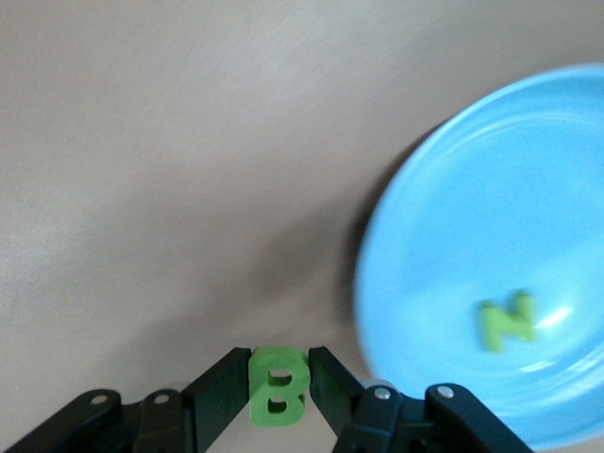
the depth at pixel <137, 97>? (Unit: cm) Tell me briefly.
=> It's about 16.3 centimeters away.
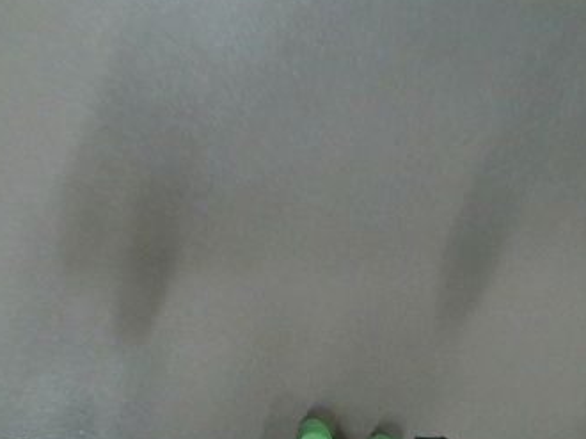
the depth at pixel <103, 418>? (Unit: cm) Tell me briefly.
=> It's about 19.5 centimeters away.
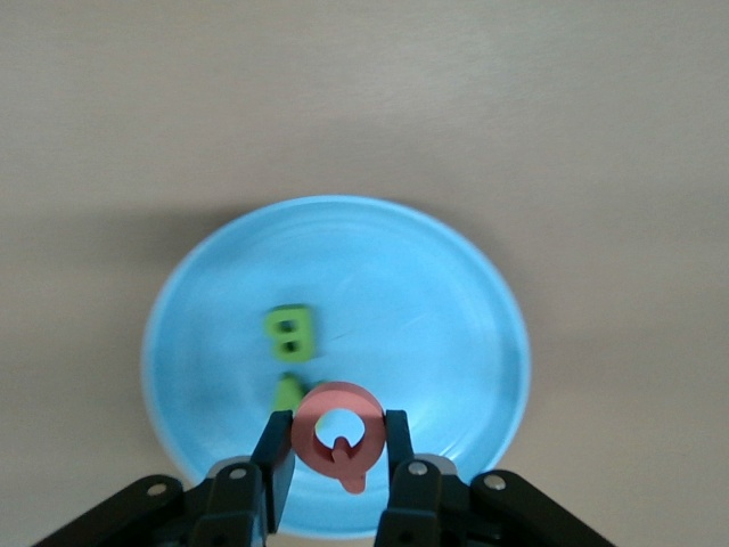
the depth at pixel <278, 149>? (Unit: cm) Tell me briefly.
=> It's about 21.9 centimeters away.
